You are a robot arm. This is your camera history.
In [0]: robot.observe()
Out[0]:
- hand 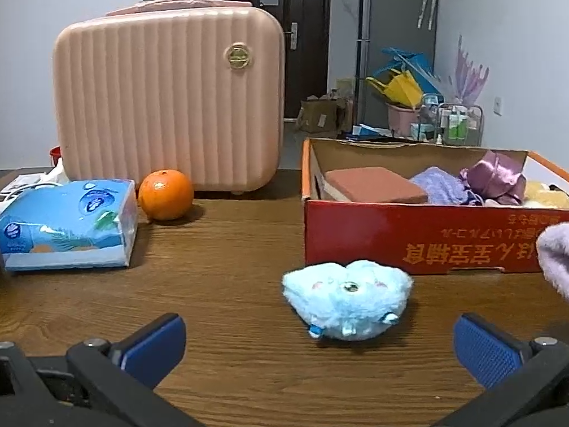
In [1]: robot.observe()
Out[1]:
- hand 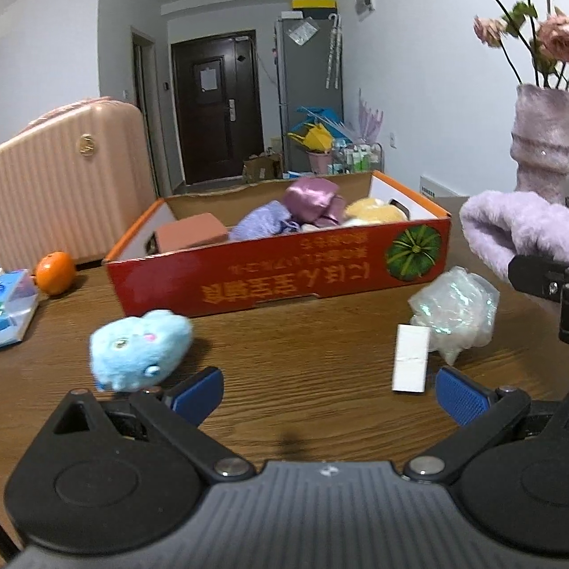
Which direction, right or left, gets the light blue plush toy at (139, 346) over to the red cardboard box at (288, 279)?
right
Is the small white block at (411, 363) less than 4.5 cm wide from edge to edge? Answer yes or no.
yes
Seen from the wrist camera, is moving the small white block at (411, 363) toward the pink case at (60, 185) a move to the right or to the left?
left
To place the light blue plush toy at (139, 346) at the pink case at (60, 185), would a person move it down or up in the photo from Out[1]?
up
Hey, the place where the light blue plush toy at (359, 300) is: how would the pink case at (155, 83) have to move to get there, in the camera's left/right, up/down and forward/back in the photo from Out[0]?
22.1 cm right, then 21.0 cm down, then 18.3 cm back
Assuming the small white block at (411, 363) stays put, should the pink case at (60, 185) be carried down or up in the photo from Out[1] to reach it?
down
